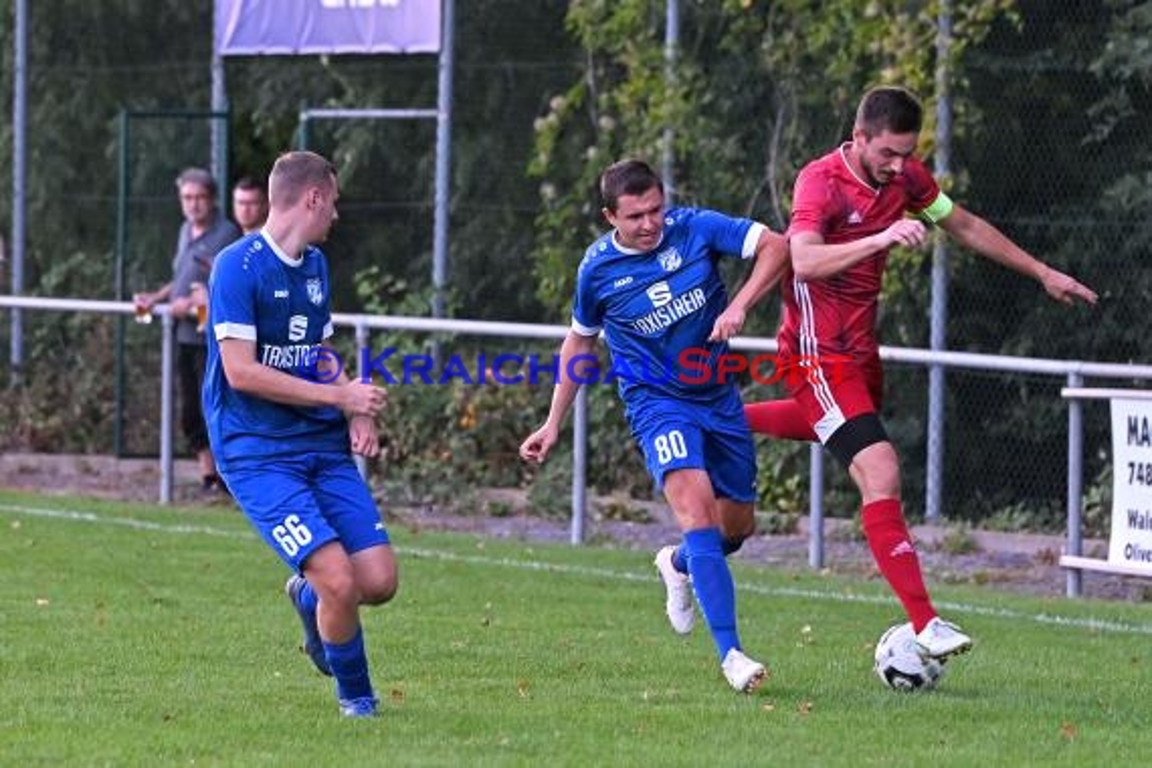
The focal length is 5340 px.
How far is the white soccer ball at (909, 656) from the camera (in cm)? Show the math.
Edges: (873, 661), (945, 661)
Physical size ~ 25.2 cm
Apparent size = 945 - 873 = 72 px
Depth = focal length * physical size / apparent size = 5340 * 25.2 / 72 = 1869.0 cm
